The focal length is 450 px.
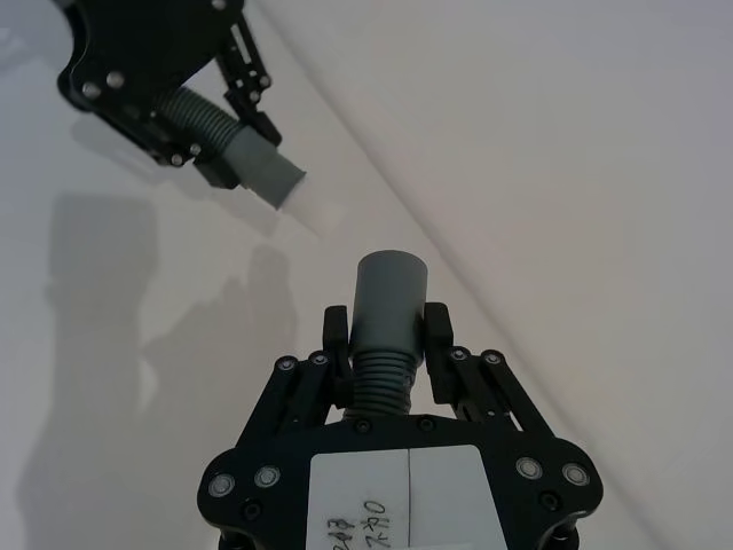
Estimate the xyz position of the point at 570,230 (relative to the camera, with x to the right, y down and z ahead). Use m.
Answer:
(0.183, -0.040, 0.406)

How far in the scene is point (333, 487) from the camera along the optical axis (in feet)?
0.334

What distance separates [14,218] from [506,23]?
36.8 cm

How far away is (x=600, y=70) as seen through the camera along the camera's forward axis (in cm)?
33.8

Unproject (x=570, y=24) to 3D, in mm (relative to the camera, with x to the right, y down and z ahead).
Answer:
(153, -189, 336)

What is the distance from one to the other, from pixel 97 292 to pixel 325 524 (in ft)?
0.676

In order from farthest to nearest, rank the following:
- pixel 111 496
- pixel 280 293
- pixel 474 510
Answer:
pixel 280 293
pixel 111 496
pixel 474 510

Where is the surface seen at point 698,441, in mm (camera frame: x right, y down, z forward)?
(313, 159, 423)

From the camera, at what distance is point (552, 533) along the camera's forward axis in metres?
0.097

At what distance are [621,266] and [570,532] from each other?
0.351 meters

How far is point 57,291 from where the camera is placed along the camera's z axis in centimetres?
23.1

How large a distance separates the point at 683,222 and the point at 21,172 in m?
0.453

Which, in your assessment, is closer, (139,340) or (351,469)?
(351,469)

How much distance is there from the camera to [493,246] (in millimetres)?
454

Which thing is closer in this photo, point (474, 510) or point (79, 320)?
point (474, 510)

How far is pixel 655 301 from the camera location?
0.393 metres

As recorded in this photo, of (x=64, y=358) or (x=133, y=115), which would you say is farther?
(x=64, y=358)

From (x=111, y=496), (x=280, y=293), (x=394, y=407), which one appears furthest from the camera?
(x=280, y=293)

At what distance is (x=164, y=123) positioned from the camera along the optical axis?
0.164 m

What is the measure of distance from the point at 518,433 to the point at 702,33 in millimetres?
327

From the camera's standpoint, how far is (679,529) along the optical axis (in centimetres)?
41.8

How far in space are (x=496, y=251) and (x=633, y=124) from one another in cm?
16.3

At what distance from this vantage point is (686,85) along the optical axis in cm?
31.3
